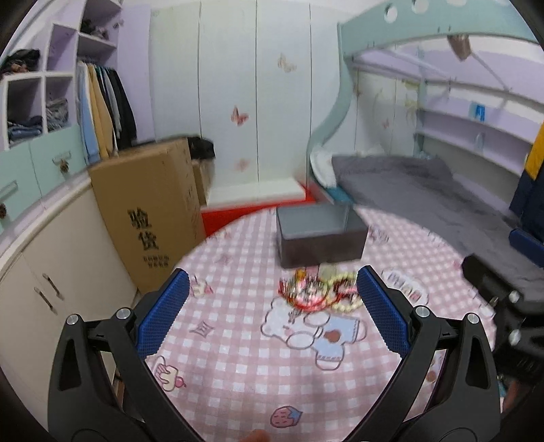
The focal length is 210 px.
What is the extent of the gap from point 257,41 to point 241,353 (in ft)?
5.231

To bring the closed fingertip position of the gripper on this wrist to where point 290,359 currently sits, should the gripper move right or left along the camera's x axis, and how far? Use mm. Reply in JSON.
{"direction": "right", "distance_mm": 20}

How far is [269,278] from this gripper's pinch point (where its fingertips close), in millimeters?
199

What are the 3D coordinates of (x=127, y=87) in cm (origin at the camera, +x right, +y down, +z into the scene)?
(-97.9, -81.6, 97.7)

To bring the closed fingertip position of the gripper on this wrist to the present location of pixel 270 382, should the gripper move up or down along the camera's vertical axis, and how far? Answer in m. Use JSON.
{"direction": "down", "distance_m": 0.150}

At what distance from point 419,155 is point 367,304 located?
7.004 feet

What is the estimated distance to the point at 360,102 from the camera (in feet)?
4.619

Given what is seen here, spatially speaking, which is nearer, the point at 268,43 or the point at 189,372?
the point at 189,372

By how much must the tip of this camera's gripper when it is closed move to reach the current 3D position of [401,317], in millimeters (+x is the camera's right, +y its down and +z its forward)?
(51, 8, -67)

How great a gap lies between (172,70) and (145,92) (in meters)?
0.234

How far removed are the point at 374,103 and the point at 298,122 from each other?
695 millimetres

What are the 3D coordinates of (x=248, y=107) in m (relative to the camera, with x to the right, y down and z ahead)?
(-0.170, -0.701, 1.322)

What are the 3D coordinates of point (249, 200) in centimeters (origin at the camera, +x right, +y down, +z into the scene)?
(-14.9, -5.8, 130.0)

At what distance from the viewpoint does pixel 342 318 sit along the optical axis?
0.242m

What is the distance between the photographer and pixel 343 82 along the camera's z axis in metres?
1.301

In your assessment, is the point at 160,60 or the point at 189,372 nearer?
the point at 189,372

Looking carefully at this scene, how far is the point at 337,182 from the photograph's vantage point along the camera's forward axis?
1.314 meters

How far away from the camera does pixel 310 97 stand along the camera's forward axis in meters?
1.350

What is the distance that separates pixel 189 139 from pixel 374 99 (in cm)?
142.8

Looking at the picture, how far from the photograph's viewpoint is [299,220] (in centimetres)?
34.2

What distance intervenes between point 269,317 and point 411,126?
205.6 centimetres

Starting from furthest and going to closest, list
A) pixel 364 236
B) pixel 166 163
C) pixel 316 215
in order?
1. pixel 166 163
2. pixel 316 215
3. pixel 364 236

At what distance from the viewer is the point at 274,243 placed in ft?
1.290

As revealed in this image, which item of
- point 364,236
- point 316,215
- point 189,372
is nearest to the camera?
point 189,372

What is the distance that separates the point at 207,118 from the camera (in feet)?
4.275

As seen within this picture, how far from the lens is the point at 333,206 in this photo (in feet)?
1.249

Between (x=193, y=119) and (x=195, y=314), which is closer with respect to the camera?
(x=195, y=314)
